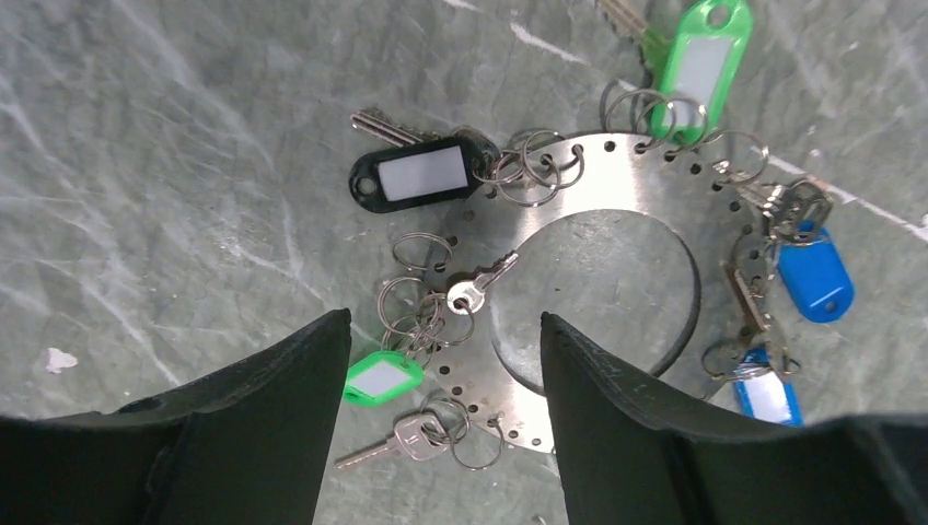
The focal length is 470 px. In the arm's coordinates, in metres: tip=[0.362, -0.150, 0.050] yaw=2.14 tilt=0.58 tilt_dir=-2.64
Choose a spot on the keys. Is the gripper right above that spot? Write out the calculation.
Keys: pixel (479, 284)
Going straight down, the gripper lands at: (443, 281)
Offset right in the picture: about 0.014 m
Offset up in the picture: about -0.002 m
Picture right, in the arm's axes = (cos(yaw), sin(yaw)) = (cos(2.14), sin(2.14)) = (-0.539, 0.842)
Picture up, in the arm's axes = (-sin(yaw), cos(yaw)) = (-0.842, -0.539)
Move = offset right * picture right + offset up * picture up = 0.014 * (-0.539, 0.842) + (-0.002) * (-0.842, -0.539) = (-0.006, 0.013) m
New position = tip + move = (0.362, -0.150) + (-0.006, 0.013) = (0.356, -0.137) m
Length of the move = sqrt((-0.006)^2 + 0.013^2) = 0.014 m
Lined up (within 0.02 m)? 0.014 < 0.02, so yes
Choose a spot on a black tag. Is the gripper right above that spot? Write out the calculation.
Black tag: pixel (421, 173)
Going straight down, the gripper lands at: (443, 281)
Offset right in the picture: about -0.008 m
Offset up in the picture: about 0.042 m
Picture right, in the arm's axes = (cos(yaw), sin(yaw)) = (cos(2.14), sin(2.14)) = (-0.539, 0.842)
Picture up, in the arm's axes = (-sin(yaw), cos(yaw)) = (-0.842, -0.539)
Move = offset right * picture right + offset up * picture up = -0.008 * (-0.539, 0.842) + 0.042 * (-0.842, -0.539) = (-0.031, -0.029) m
New position = tip + move = (0.362, -0.150) + (-0.031, -0.029) = (0.331, -0.179) m
Length of the move = sqrt((-0.031)^2 + (-0.029)^2) = 0.042 m
Lined up (within 0.02 m)? 0.042 >= 0.02, so no
